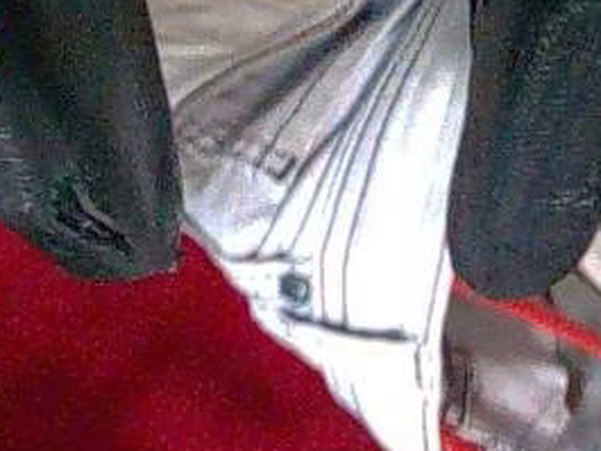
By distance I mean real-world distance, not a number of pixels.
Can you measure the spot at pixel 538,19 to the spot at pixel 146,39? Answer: 4.9 cm
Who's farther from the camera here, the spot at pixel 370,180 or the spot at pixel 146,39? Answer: the spot at pixel 370,180
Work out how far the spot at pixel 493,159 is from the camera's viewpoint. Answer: 7.5 cm
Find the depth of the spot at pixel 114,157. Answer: 8.2 cm
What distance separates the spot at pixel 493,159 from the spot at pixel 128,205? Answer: 3.2 cm
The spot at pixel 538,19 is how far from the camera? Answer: 6.3 cm
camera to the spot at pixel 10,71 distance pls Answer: 6.9 cm
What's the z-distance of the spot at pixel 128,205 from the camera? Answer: 8.4 cm
